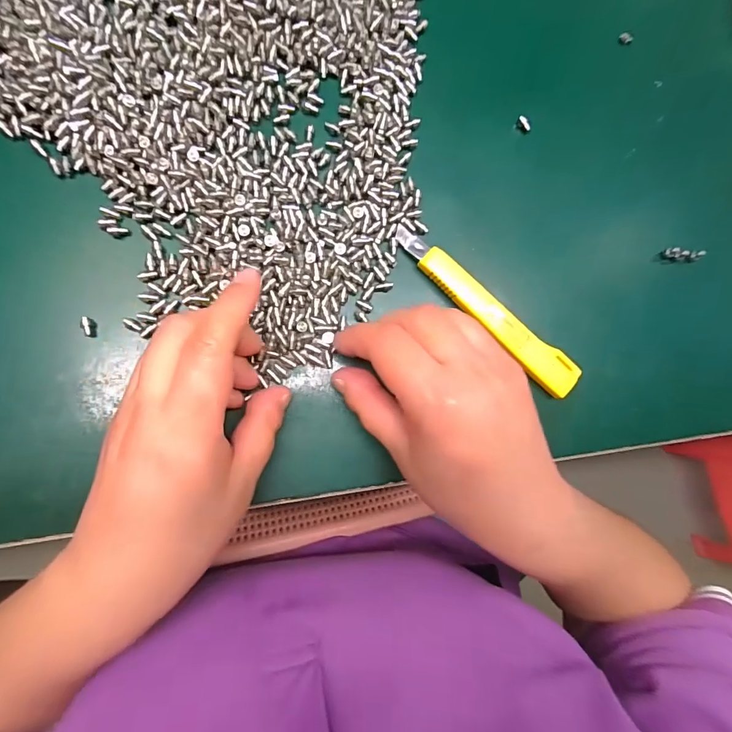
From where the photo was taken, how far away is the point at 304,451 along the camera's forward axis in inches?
9.29

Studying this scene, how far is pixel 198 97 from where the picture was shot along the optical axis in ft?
0.77

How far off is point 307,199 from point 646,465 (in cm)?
121.4

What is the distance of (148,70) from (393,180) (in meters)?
0.15

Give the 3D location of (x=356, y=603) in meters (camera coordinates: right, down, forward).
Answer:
(-0.005, 0.133, 0.239)

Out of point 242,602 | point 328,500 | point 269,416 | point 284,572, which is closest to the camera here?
point 269,416

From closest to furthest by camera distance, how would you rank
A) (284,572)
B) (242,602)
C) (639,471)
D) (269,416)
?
(269,416)
(242,602)
(284,572)
(639,471)

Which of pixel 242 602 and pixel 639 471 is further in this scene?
pixel 639 471

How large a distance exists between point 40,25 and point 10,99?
42 millimetres

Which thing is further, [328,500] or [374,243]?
[328,500]

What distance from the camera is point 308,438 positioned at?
0.24 m

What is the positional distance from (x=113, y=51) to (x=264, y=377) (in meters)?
0.20

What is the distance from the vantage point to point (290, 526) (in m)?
0.38

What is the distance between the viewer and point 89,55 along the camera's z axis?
227 millimetres

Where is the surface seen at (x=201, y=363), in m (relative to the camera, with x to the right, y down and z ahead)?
(-0.064, -0.001, 0.167)

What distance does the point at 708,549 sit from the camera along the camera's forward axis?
1.08 meters

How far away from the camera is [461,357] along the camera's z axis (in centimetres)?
18.9

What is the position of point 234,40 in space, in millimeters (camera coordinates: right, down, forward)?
(-74, -182, 239)

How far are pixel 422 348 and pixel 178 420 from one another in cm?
10.6

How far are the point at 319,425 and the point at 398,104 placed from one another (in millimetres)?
196

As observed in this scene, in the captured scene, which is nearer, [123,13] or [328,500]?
[123,13]

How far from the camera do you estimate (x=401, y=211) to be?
250 mm

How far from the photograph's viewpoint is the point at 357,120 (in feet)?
0.82
